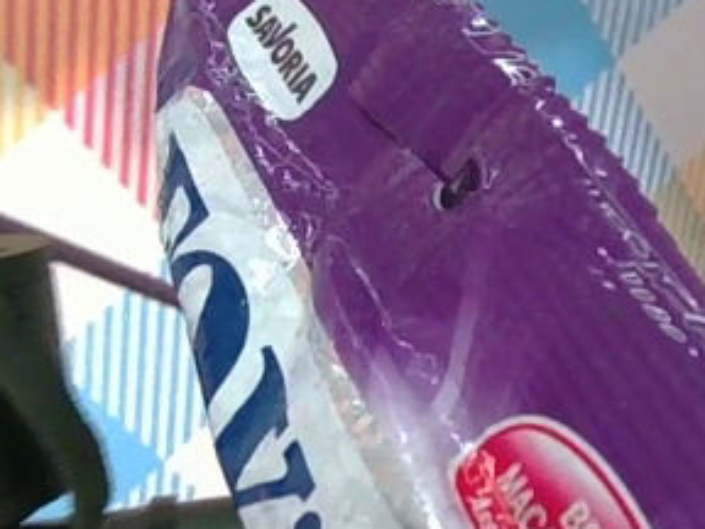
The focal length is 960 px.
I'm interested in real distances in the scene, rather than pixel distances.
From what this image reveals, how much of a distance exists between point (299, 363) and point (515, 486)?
2.2 centimetres

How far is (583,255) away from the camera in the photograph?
2.58 inches

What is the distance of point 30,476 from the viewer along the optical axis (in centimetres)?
21.8

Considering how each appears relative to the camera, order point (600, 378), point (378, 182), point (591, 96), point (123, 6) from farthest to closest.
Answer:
1. point (591, 96)
2. point (123, 6)
3. point (378, 182)
4. point (600, 378)

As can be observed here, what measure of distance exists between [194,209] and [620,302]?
47 mm

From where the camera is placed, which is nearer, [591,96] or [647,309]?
[647,309]

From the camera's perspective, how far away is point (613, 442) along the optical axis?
0.191ft

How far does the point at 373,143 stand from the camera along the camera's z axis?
85 mm

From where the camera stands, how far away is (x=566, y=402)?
6.1 centimetres

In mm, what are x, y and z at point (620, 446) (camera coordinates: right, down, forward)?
(17, 11, 58)

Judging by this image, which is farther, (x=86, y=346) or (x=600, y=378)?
(x=86, y=346)

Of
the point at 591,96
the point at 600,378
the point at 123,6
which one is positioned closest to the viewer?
the point at 600,378

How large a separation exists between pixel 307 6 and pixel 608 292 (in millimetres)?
52

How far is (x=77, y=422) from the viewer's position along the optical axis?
0.22 metres

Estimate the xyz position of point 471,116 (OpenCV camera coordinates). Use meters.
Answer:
(0.010, -0.012, 0.079)

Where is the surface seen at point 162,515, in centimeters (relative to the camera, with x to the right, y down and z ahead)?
(-4.7, 6.3, 24.2)

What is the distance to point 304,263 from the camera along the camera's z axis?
0.08 metres

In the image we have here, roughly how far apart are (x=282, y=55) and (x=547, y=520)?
0.06 metres

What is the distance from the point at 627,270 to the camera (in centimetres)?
6.4

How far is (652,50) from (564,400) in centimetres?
55.6

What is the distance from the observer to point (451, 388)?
67mm

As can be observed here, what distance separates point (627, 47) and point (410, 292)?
53.6 cm

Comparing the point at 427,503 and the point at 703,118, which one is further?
the point at 703,118
